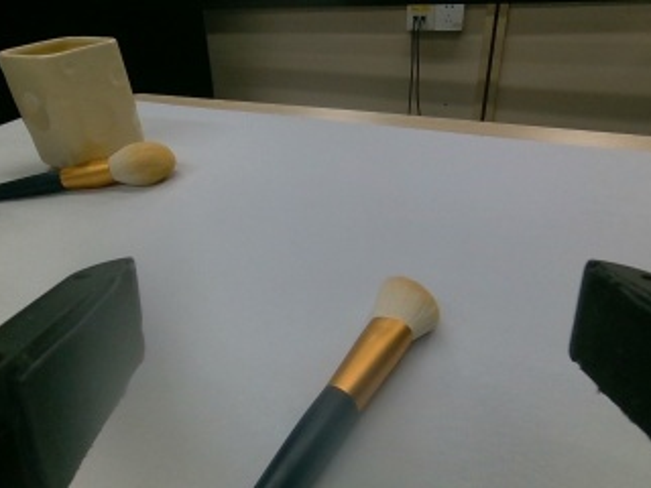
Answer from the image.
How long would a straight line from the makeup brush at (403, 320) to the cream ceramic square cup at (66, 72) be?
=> 34.4 centimetres.
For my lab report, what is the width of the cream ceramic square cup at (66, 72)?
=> 9.6 centimetres.
